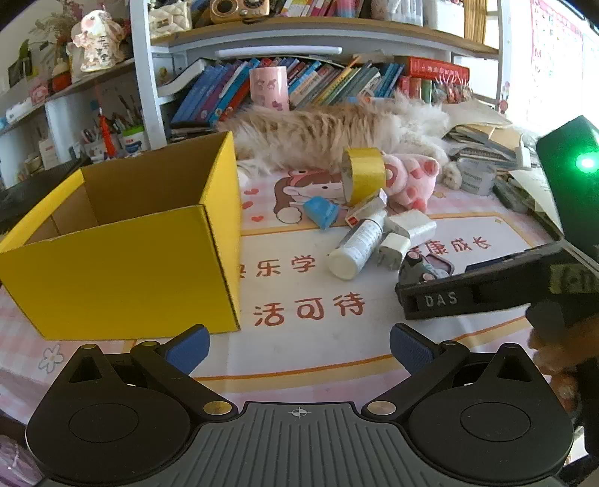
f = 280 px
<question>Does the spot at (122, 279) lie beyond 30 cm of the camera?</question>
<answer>nope</answer>
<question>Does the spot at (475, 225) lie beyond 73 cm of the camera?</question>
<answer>nope</answer>
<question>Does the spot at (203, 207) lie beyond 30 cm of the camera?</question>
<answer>nope</answer>
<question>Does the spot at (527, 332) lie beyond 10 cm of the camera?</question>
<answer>yep</answer>
